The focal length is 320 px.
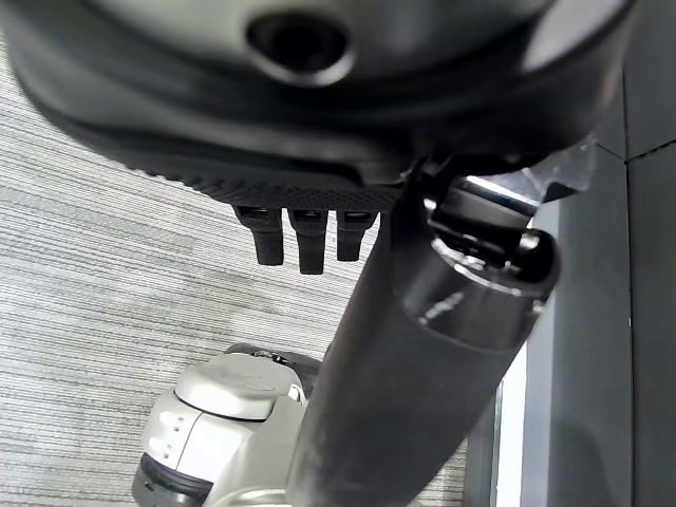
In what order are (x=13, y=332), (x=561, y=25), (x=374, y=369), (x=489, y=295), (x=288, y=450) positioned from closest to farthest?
(x=561, y=25) < (x=489, y=295) < (x=374, y=369) < (x=288, y=450) < (x=13, y=332)

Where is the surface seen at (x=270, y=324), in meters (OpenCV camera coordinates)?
(-0.135, 0.096, 0.520)

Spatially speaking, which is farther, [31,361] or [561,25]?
[31,361]

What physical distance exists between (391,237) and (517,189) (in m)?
0.03

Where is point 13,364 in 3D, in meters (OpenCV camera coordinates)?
(-0.444, 0.129, 0.410)

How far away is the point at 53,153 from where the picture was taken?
1.489 feet

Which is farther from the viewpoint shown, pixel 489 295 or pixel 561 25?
pixel 489 295

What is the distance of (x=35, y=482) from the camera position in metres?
0.40

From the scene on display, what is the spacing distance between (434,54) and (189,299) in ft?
1.71

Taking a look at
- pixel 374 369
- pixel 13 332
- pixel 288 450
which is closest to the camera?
pixel 374 369

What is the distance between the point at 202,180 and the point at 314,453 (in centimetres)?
9.7

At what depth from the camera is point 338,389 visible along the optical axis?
0.10 metres

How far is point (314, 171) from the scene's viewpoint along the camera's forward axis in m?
0.06

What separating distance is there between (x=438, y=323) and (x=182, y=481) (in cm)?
20.6

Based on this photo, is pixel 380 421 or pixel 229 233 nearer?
pixel 380 421

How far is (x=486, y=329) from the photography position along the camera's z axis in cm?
7.3

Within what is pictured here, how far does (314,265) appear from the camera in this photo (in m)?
0.17

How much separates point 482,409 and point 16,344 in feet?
1.91

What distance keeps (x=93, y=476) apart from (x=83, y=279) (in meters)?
0.27

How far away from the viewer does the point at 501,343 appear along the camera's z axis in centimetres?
7.4

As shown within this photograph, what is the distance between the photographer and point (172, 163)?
6.3 cm

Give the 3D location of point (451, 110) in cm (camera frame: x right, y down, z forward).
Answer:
(1.6, -2.6, 5.3)

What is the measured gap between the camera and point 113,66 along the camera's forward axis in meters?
0.05
